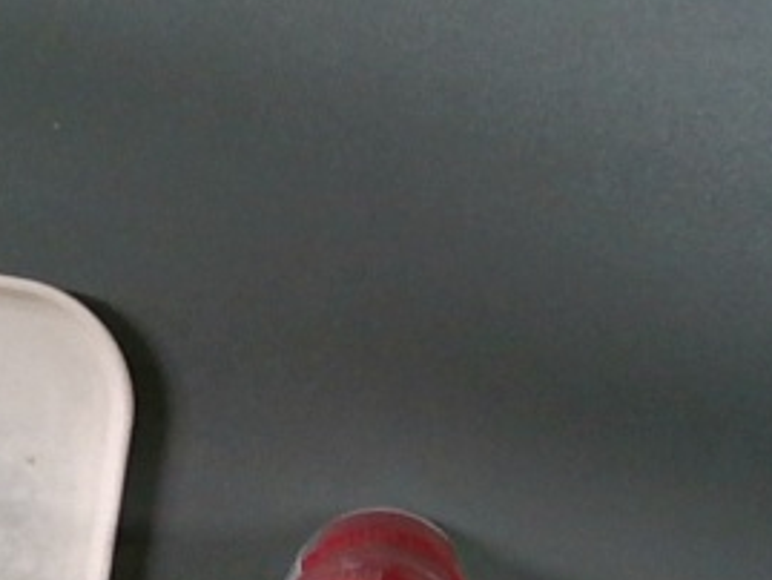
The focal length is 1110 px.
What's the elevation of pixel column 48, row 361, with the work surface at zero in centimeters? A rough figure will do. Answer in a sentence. It's 0 centimeters up.
